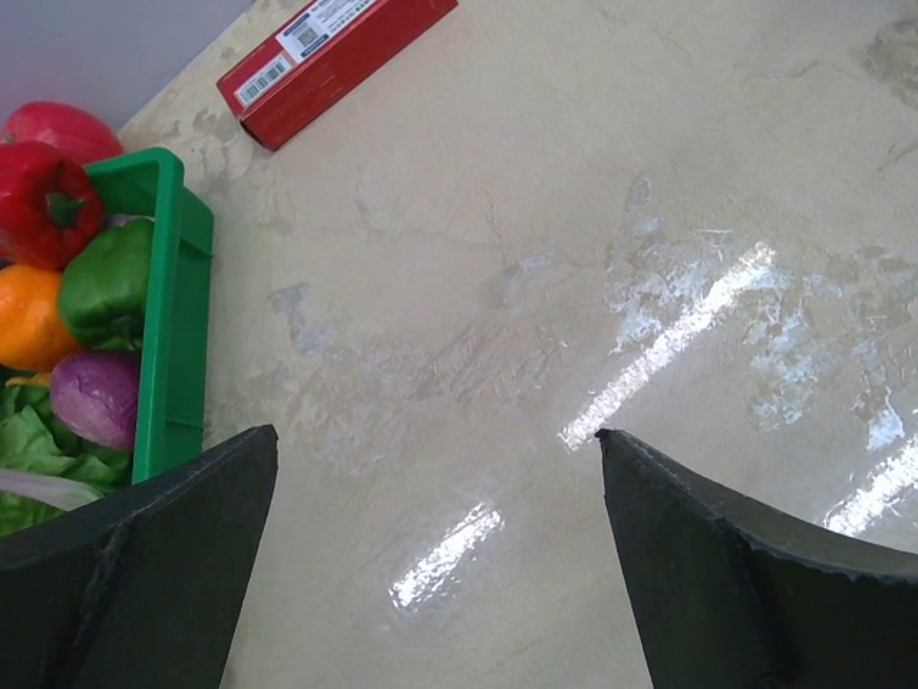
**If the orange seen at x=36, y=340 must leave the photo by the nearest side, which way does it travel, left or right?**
Left.

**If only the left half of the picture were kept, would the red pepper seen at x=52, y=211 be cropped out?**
No.

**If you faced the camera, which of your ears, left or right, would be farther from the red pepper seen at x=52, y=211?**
Left.

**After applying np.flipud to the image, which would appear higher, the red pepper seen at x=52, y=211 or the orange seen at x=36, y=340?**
The orange.

